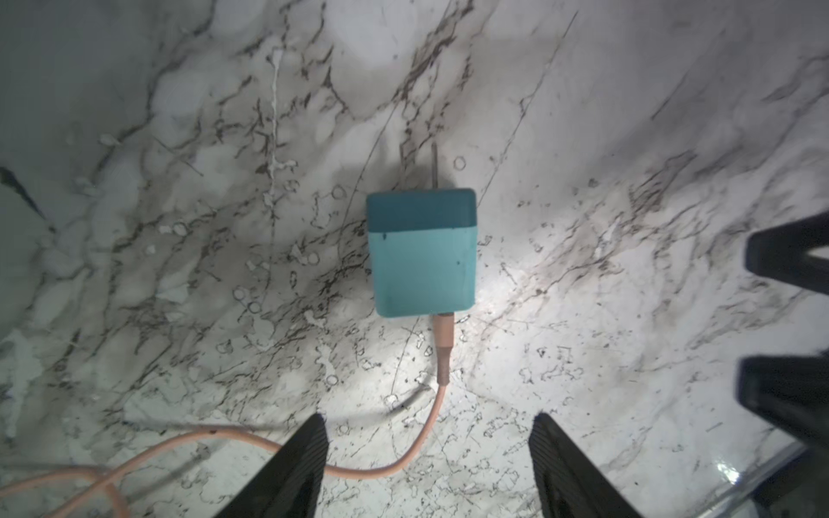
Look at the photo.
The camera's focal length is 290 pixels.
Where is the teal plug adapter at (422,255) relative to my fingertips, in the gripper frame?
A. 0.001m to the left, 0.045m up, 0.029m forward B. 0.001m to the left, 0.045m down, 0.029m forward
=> A.
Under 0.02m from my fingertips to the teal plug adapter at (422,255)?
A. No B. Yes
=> A.
